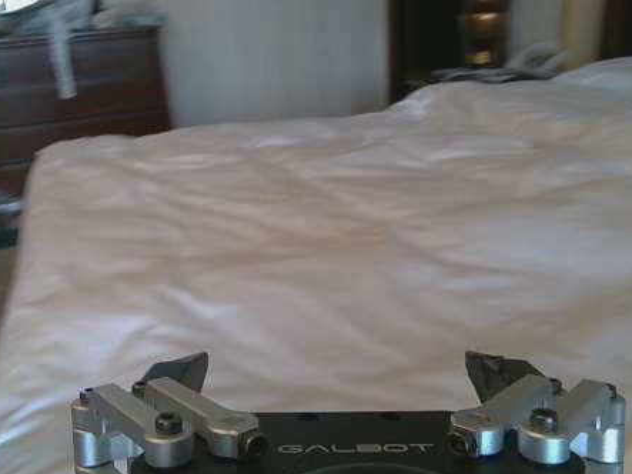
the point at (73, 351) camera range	56.6 centimeters
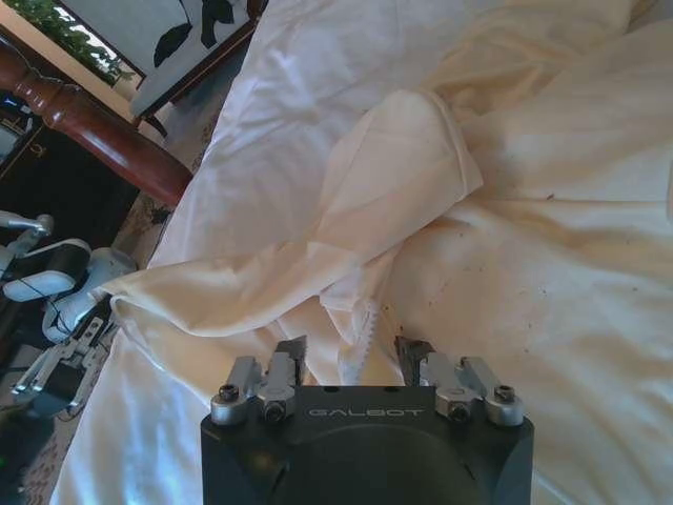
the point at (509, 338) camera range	20.1 centimeters
